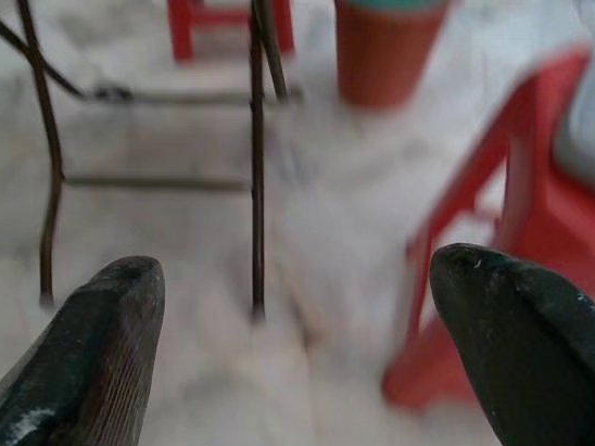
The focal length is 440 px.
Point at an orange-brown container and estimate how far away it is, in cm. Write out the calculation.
Pixel: (382, 46)
Edges: (337, 54), (428, 55)
Size in the image = √((428 − 337)² + (55 − 54)²) = 91 px
Real size ≈ 18.2 cm
Distance from the camera = focal length × real size ÷ size in the image = 440 × 18.2 ÷ 91 = 88.0 cm
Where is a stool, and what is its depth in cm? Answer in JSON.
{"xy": [182, 18], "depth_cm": 100.4}
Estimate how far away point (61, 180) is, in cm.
83.1
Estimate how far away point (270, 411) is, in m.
0.738
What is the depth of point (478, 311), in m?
0.083
